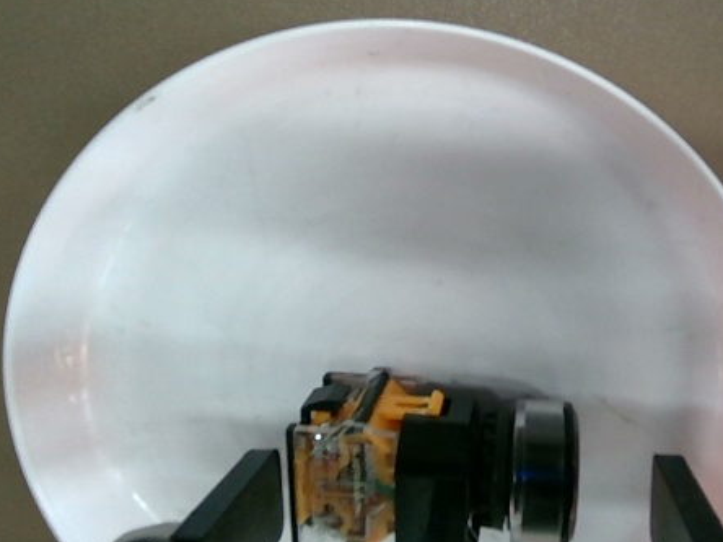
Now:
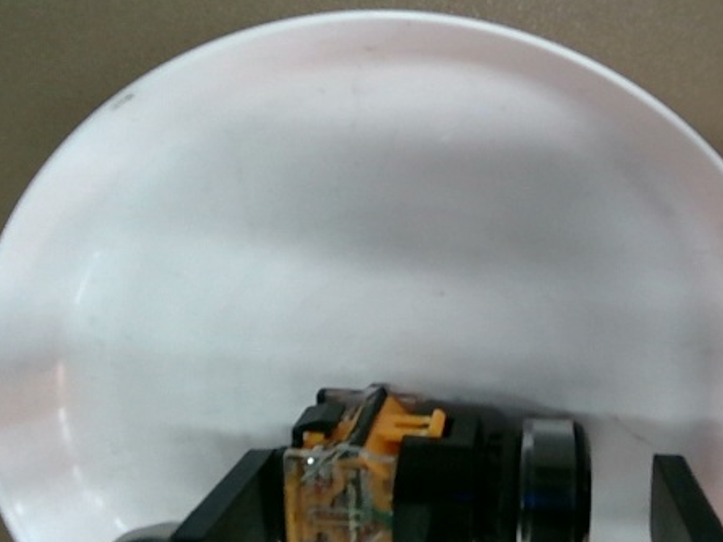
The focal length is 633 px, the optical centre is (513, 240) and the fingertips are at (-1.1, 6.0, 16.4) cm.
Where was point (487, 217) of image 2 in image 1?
[482, 211]
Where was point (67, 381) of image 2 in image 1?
[90, 365]
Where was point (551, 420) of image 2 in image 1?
[542, 401]
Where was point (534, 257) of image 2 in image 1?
[527, 249]
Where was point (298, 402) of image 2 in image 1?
[306, 385]
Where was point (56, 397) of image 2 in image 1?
[79, 380]
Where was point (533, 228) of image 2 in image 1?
[525, 222]
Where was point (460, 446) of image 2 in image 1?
[457, 423]
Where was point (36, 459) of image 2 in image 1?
[61, 438]
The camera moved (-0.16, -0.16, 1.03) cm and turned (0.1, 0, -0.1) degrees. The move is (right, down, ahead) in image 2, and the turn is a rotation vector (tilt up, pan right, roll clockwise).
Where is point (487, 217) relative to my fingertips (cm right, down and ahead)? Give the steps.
Match in image 1: (482, 211)
Lens distortion: small
Corrected for the turn = (482, 211) rotated by (-0.1, 0, 0.1) degrees = (482, 212)
Parallax in x = 482 − 487 = -5 px, too small to triangulate
Depth by eye ≈ 14.6 cm
Right of the camera = (x − centre x) × depth / focal length = (487 − 513) × 14.6 / 633 = -0.6 cm
Down from the camera = (y − centre y) × depth / focal length = (217 − 240) × 14.6 / 633 = -0.5 cm
From the fingertips = (right, down, depth) − fingertips = (-0.6, -0.5, 14.6) − (-1.1, 6.0, 16.4) = (0.5, -6.5, -1.8) cm
Is that point where the fingertips would close? no
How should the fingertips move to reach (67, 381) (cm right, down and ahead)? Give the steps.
Match in image 1: (90, 365)
Lens distortion: small
Corrected for the turn = (90, 365) rotated by (-0.1, 0, 0.1) degrees = (90, 365)
Parallax in x = 90 − 67 = 23 px
Pixels from centre = 90 − 513 = -423 px
Depth = (focal length × move right − pixels from centre × move ahead) / parallax = (633 × (-0.16) − (-423) × 1.03) / 23 = (-101.28 − (-435.69)) / 23 = 334.41 / 23 = 14.5 cm
Right of the camera = (x − centre x) × depth / focal length = (67 − 513) × 14.5 / 633 = -10.2 cm
Down from the camera = (y − centre y) × depth / focal length = (381 − 240) × 14.5 / 633 = 3.2 cm
From the fingertips = (right, down, depth) − fingertips = (-10.2, 3.2, 14.5) − (-1.1, 6.0, 16.4) = (-9.1, -2.8, -1.9) cm
Is that point where the fingertips would close? no
